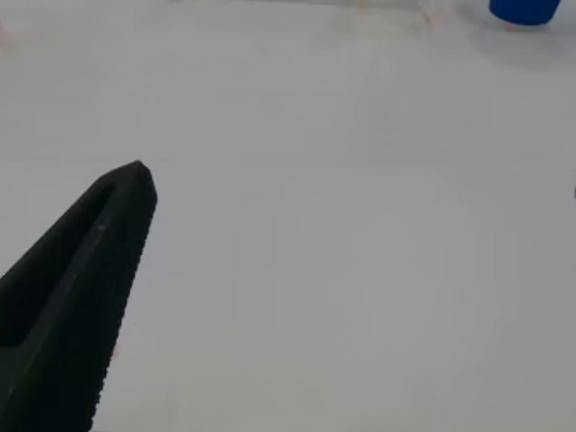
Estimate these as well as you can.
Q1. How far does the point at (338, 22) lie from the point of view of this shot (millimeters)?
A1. Its depth is about 484 millimeters.

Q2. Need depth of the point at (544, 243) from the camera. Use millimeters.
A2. Roughly 295 millimeters from the viewpoint.

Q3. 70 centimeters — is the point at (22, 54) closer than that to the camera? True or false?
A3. true

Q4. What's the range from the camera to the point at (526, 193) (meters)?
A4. Maybe 0.325 meters.

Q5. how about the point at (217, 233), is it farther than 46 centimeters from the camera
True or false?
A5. false

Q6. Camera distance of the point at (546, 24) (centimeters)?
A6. Its depth is about 48.9 centimeters.

